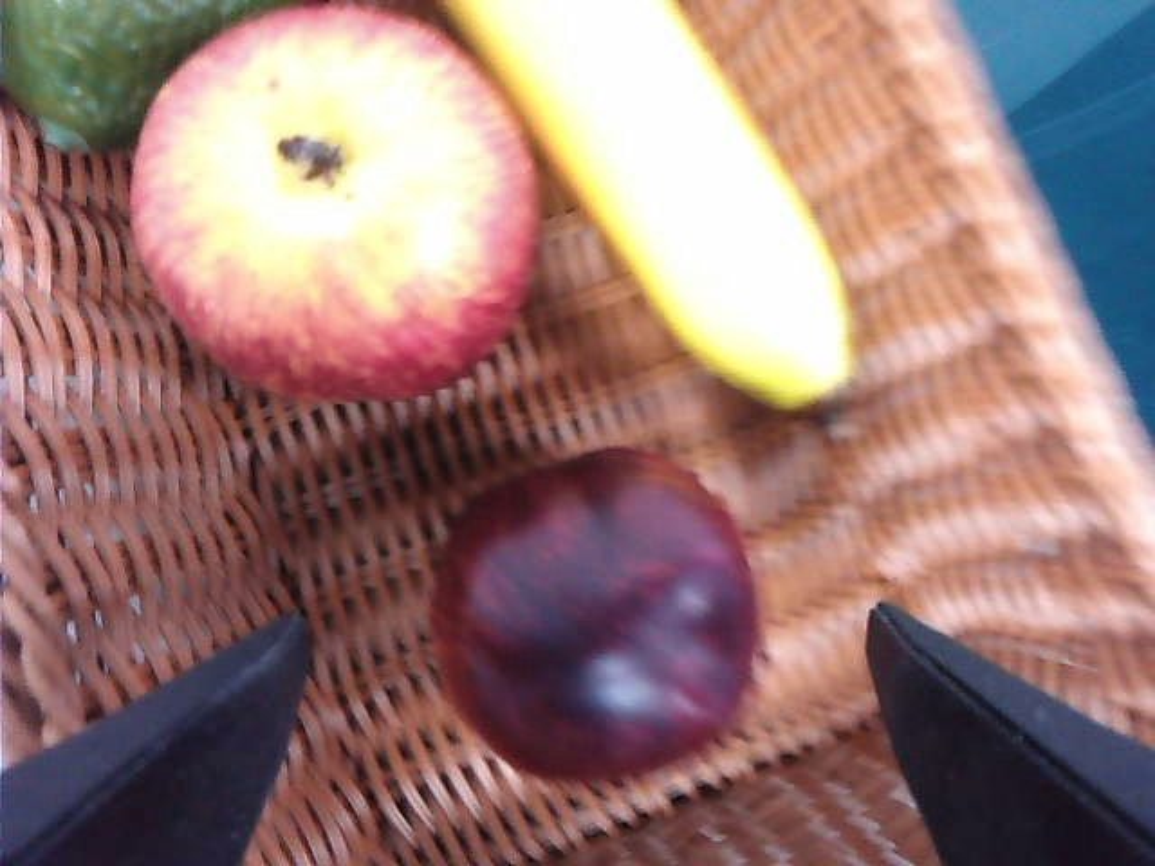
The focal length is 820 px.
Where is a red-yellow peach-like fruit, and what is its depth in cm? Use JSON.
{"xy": [334, 197], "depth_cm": 12.7}
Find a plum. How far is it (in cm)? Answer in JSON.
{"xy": [596, 612], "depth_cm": 12.5}
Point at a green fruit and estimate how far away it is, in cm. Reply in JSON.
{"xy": [91, 55], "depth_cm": 15.0}
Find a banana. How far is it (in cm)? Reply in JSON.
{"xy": [659, 181], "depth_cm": 15.8}
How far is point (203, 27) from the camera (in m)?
0.150
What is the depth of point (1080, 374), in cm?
14.6
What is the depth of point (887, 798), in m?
0.173
